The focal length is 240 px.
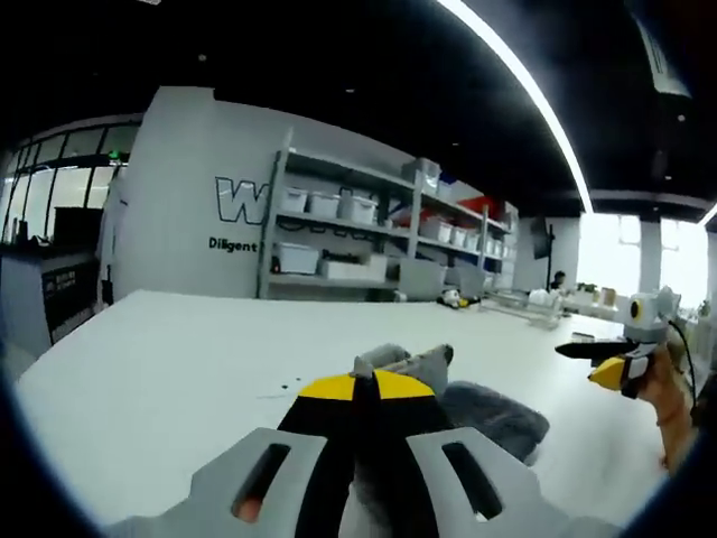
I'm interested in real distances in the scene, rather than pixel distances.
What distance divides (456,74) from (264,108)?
2112 mm

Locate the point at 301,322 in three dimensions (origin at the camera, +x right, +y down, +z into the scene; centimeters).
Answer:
(-18.0, 15.9, 66.8)

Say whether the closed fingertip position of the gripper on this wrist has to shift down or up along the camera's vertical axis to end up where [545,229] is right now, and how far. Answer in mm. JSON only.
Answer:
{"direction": "up", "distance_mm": 375}

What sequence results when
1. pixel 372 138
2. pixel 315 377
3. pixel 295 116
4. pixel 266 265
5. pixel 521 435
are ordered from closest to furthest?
1. pixel 521 435
2. pixel 315 377
3. pixel 266 265
4. pixel 295 116
5. pixel 372 138

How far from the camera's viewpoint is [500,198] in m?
4.65

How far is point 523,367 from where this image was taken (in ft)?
1.43

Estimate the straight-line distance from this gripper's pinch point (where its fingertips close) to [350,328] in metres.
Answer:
0.56

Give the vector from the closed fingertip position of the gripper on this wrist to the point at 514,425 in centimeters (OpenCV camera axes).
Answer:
(17.3, 12.7, 5.9)

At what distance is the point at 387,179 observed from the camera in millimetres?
2411

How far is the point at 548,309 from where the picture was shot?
31.47 inches

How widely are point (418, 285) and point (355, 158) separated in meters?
1.78

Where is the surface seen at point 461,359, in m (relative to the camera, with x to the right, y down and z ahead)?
(0.229, 0.215, 0.499)

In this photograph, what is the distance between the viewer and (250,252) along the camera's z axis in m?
2.30

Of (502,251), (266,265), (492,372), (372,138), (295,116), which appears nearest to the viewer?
(492,372)

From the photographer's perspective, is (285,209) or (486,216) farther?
(486,216)

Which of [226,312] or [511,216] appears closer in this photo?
[226,312]

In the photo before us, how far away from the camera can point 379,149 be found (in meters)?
3.06

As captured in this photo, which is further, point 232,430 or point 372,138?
point 372,138

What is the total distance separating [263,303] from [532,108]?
121.59 inches

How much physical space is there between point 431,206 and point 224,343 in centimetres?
324.5

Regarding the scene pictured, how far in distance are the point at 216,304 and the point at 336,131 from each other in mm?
2753

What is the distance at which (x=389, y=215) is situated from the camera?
3.13m

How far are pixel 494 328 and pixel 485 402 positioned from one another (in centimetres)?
65.6

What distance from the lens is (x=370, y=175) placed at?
7.754ft

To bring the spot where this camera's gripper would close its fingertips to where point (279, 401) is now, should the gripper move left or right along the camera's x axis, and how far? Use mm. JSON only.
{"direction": "left", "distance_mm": 112}

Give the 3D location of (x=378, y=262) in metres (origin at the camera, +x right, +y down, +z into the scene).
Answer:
(0.161, -0.054, 2.642)

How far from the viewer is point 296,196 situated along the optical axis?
2052 mm
